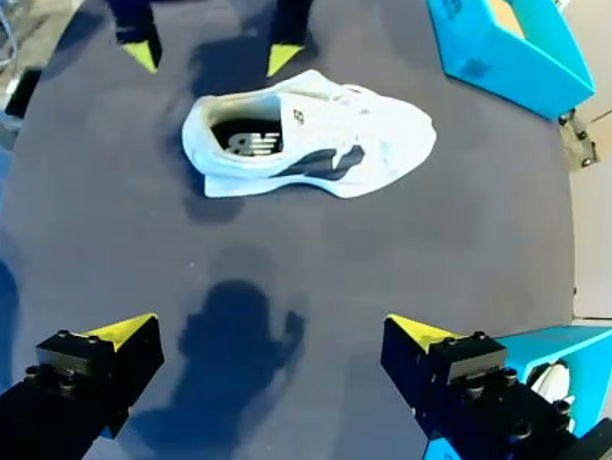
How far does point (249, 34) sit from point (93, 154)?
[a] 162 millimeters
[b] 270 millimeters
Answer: b
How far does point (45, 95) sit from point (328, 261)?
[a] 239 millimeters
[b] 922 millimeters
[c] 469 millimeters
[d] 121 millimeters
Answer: c
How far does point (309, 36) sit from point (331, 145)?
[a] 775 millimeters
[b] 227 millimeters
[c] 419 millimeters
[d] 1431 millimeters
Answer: b
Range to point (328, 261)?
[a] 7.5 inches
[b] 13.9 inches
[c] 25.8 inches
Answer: b
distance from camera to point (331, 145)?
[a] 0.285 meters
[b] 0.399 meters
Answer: a
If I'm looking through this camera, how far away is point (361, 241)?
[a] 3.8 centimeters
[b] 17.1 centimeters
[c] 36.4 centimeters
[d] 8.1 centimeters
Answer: c
